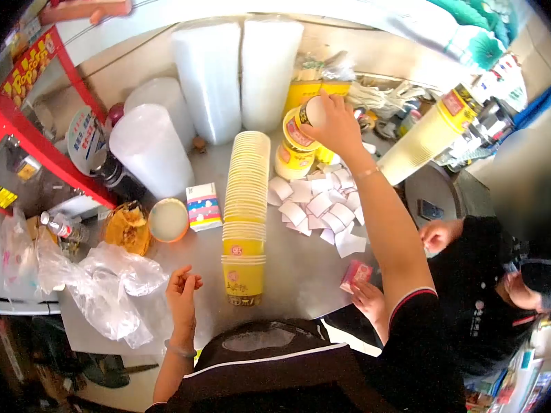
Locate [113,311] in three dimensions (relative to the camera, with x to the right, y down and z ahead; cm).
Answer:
(-44.4, 28.5, 39.5)

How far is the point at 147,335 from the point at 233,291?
0.324 metres

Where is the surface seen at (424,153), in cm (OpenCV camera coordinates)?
(46.9, -16.8, 53.3)

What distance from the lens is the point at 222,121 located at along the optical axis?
63.2cm

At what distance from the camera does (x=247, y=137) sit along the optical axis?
23.75 inches

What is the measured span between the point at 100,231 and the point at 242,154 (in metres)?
0.558

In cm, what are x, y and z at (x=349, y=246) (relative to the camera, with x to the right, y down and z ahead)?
(23.0, 12.4, 62.0)

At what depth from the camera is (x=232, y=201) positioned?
53.8cm

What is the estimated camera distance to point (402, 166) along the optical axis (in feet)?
2.055

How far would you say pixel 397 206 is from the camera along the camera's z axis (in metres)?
0.293

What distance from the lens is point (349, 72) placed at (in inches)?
23.92

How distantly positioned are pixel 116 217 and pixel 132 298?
259mm

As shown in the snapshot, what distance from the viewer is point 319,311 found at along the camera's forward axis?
555 millimetres

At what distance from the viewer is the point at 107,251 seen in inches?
16.61

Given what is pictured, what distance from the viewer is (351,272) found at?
1.967 ft

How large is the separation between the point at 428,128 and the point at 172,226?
2.536ft
